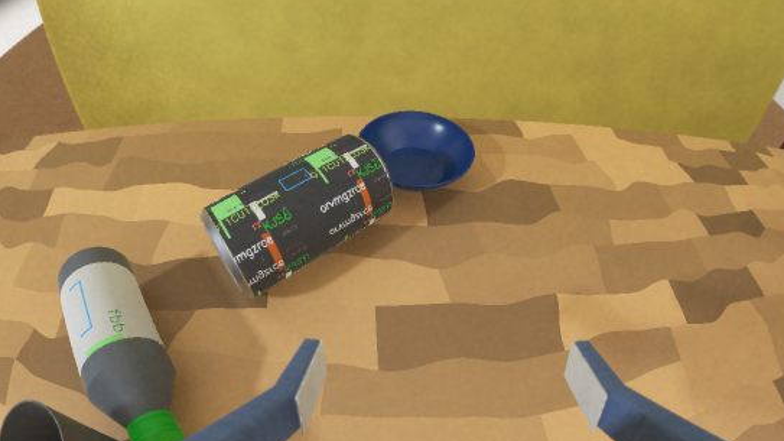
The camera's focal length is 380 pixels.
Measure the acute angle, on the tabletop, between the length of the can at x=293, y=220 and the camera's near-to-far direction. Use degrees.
46
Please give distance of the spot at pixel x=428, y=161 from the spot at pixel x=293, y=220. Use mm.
157
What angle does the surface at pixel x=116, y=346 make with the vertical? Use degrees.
68
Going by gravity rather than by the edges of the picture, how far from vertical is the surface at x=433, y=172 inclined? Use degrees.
89
